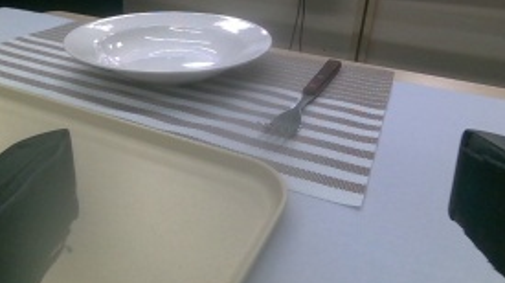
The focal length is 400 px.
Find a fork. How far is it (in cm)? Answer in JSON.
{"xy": [283, 127], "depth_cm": 31.8}
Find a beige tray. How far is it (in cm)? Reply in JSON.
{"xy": [182, 201], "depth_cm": 22.9}
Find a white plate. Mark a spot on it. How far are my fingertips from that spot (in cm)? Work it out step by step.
Where the fingertips would meet: at (258, 140), depth ≈ 11.2 cm
White plate: at (166, 48), depth ≈ 46.2 cm
Forward = object depth - fingertip depth = 46.2 - 11.2 = 35.0 cm
Right of the fingertips ≈ -7.9 cm
Down from the fingertips ≈ -8.5 cm
Total distance = √(forward² + right² + down²) = √(35.0² + (-7.9)² + (-8.5)²) = 36.9 cm
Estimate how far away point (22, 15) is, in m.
0.609
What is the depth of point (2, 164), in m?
0.073
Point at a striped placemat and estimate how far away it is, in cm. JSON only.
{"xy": [215, 113], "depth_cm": 33.7}
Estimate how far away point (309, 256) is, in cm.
20.0
